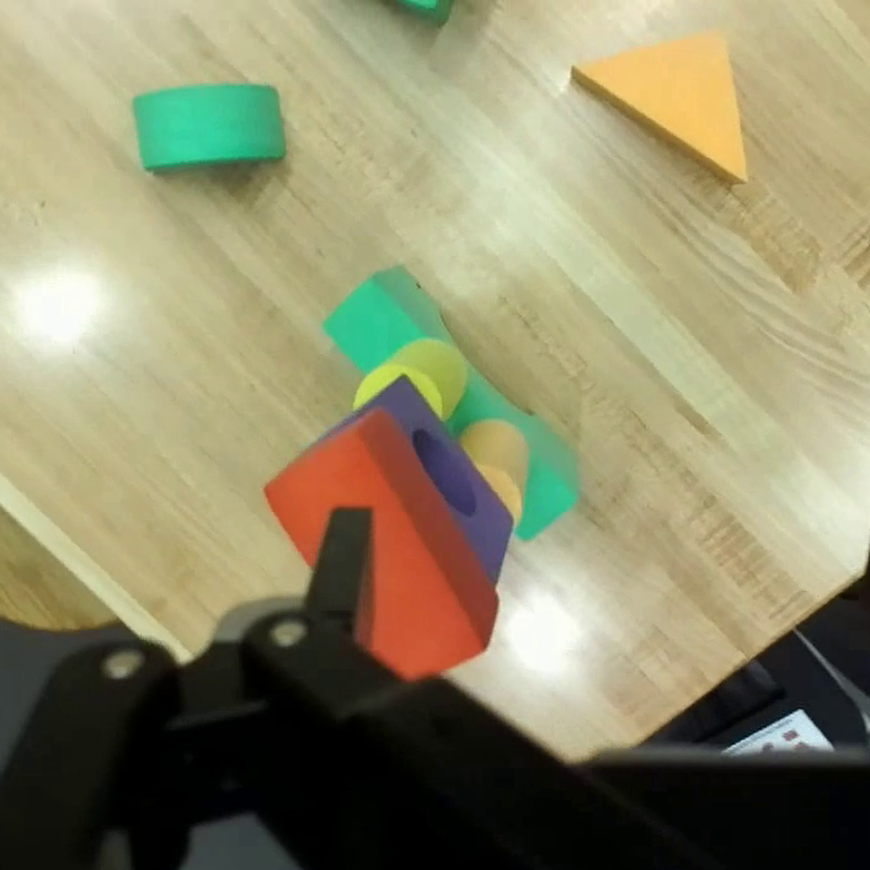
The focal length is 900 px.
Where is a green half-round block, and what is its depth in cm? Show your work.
Pixel: (209, 127)
Edges: (136, 132), (281, 118)
Size in the image = sqrt((281 - 136)**2 + (132 - 118)**2) = 146 px
Actual size ~ 7.6 cm
Distance = focal length * actual size / size in the image = 900 * 7.6 / 146 = 46.8 cm
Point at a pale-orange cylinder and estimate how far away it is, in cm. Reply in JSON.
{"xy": [500, 453], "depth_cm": 39.7}
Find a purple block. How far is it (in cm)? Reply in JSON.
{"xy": [490, 532], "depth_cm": 33.8}
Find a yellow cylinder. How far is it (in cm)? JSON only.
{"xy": [433, 367], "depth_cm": 39.1}
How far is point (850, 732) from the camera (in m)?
1.064
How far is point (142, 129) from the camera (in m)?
0.481
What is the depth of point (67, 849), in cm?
7.9
